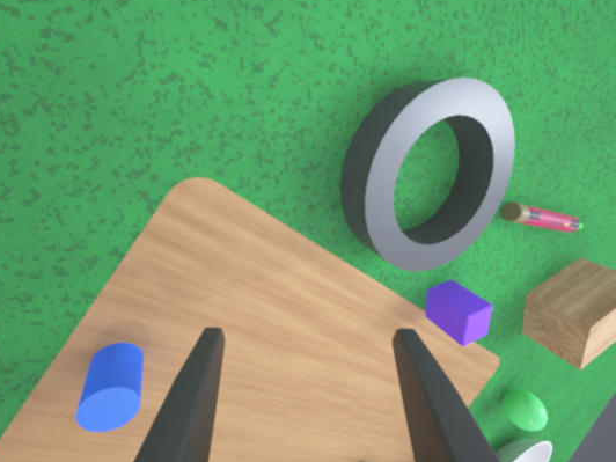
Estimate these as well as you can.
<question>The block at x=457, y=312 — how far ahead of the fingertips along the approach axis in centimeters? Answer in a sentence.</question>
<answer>I'd say 5.3cm.</answer>
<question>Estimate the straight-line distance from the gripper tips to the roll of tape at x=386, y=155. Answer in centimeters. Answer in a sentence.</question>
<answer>The gap is 9.1cm.</answer>
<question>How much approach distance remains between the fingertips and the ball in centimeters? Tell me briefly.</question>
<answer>5.4cm more.</answer>
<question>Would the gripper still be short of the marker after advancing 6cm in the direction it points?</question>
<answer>Yes</answer>
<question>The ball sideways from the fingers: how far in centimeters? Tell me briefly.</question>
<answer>Something like 25.1cm to the right.</answer>
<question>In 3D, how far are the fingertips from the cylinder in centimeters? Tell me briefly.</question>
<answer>Something like 8.6cm.</answer>
